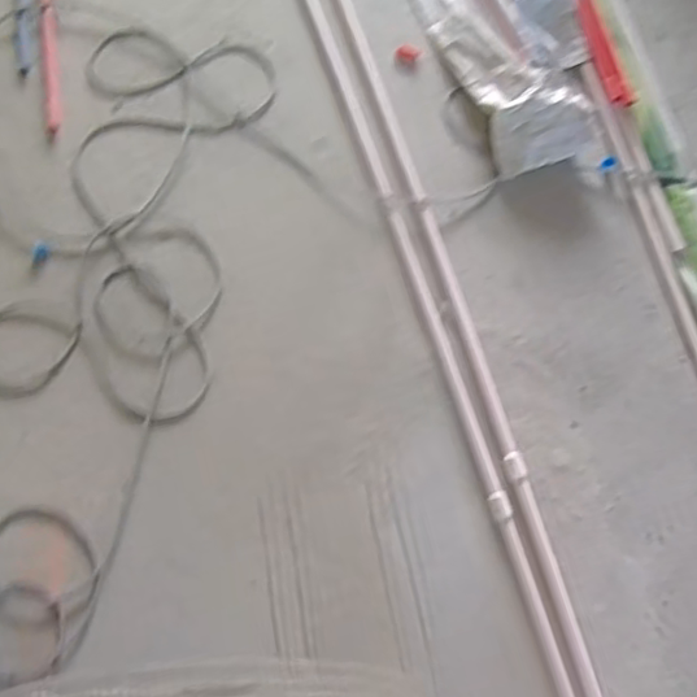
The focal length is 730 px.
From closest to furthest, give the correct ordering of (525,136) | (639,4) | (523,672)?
(523,672) < (525,136) < (639,4)

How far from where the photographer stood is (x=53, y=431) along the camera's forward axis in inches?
44.62

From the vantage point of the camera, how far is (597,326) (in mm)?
1373

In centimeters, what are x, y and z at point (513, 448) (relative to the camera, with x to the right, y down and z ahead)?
(27.2, 16.5, 124.1)

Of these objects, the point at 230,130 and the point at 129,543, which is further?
the point at 230,130

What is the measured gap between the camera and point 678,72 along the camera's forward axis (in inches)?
65.37

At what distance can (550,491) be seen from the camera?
1.232 m

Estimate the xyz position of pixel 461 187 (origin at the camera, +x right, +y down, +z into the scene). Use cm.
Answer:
(21.8, -31.4, 142.1)

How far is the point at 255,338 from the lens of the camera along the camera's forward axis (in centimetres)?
125.6

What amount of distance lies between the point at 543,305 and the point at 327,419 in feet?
1.518

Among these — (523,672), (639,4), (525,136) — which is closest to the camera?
(523,672)

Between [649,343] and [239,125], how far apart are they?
0.883m

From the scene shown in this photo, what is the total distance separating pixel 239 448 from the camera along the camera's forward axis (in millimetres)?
1187

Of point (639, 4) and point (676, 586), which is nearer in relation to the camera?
point (676, 586)

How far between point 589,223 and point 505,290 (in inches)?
9.53

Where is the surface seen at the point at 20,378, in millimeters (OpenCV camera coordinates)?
(-538, 49, 1157)

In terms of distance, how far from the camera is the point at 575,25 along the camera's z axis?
5.390ft

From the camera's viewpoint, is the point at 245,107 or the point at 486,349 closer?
the point at 486,349

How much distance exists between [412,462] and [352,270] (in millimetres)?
361

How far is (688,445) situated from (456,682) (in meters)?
0.574

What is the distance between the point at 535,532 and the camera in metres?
1.192

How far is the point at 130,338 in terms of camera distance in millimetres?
1225

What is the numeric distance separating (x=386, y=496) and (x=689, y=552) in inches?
19.87
